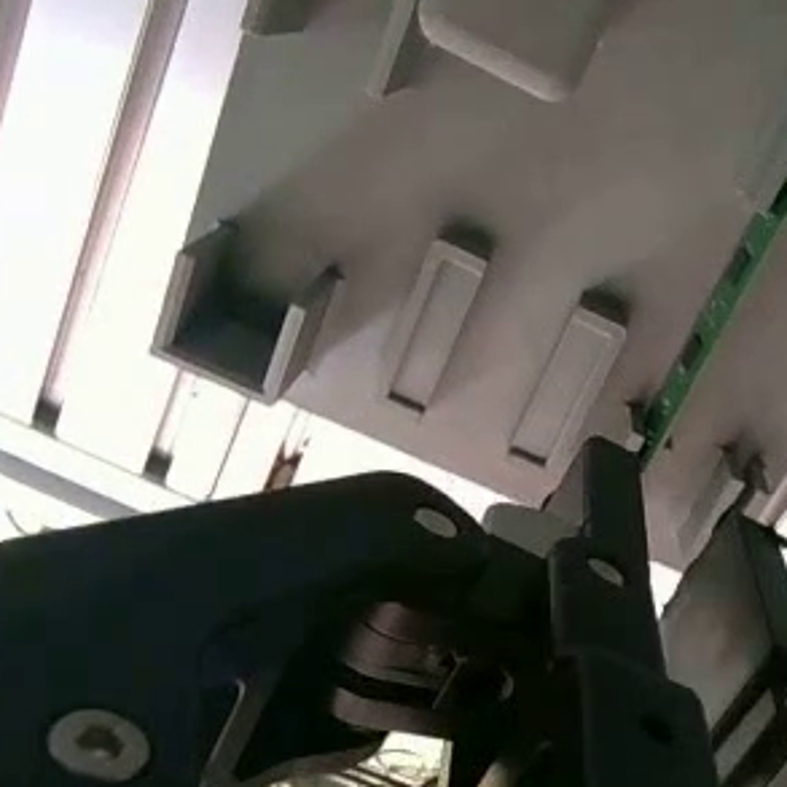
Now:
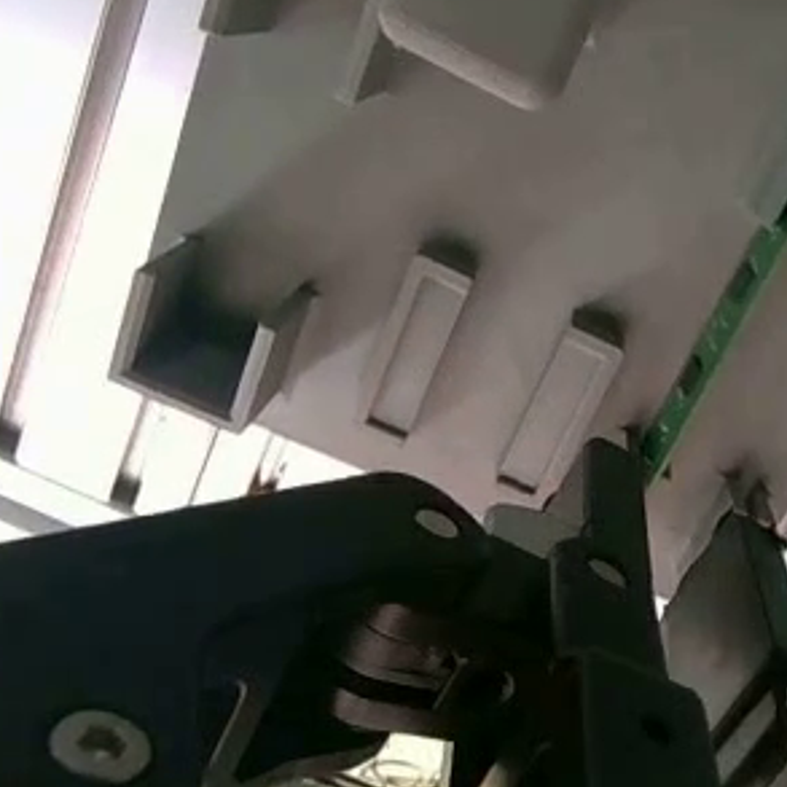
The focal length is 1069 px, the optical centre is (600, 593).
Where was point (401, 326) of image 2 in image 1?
[421, 306]
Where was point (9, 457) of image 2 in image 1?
[50, 432]
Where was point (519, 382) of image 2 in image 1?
[530, 360]
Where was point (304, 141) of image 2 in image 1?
[332, 133]
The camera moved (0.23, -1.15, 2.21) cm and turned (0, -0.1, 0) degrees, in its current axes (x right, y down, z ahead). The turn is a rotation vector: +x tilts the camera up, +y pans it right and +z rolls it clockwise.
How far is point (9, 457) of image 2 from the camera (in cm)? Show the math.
In image 1: (50, 432)
Lens distortion: small
Corrected for the turn = (50, 432) rotated by (0, 0.1, 0) degrees = (52, 432)
Shift in x = 52 - 9 = 43 px
Pixels from centre = 52 - 600 = -548 px
Depth = (focal length * move right - pixels from centre * move ahead) / shift = (1069 * 0.23 - (-548) * 2.21) / 43 = (245.87 - (-1211.08)) / 43 = 1456.95 / 43 = 33.9 cm
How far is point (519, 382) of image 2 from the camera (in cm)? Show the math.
In image 1: (530, 360)
Lens distortion: small
Corrected for the turn = (530, 360) rotated by (0, 0.1, 0) degrees = (532, 360)
Shift in y = 360 - 382 = -22 px
Pixels from centre = 360 - 593 = -233 px
Depth = (focal length * move down - pixels from centre * move ahead) / shift = (1069 * (-1.15) - (-233) * 2.21) / (-22) = (-1229.35 - (-514.93)) / (-22) = -714.42 / (-22) = 32.5 cm
